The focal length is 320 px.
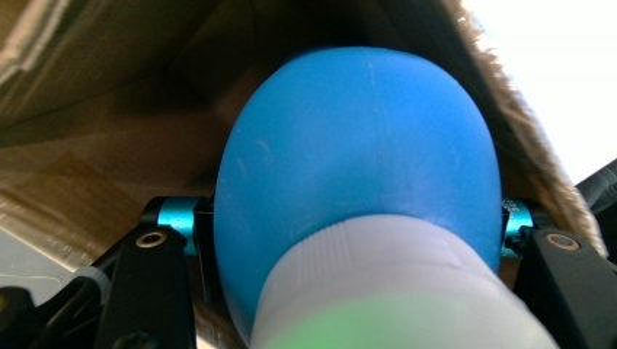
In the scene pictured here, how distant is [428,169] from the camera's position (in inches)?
2.74

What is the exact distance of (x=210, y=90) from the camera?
212 millimetres

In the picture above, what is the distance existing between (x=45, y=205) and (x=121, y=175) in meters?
0.02

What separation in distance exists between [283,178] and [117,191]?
1.73 inches

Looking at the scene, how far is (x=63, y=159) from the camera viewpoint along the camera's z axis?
0.282 ft

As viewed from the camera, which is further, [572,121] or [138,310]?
[572,121]

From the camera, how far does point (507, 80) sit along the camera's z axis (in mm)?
64

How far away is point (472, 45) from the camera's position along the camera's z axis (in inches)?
2.42

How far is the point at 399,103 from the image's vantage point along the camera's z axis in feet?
0.23

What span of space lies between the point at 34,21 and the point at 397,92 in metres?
0.07

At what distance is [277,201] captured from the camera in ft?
0.24

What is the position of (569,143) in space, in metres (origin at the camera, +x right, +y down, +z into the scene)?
(0.219, -0.026, 0.262)

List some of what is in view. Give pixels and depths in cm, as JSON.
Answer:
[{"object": "blue bottle", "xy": [357, 182], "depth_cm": 6.8}]

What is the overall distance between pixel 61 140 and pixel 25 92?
25 millimetres

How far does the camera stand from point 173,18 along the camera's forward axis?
0.425ft

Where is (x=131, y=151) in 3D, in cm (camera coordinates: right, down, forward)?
(-6.3, -0.8, 11.2)

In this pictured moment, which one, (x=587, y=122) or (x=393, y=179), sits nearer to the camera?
(x=393, y=179)

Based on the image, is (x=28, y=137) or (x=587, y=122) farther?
(x=587, y=122)
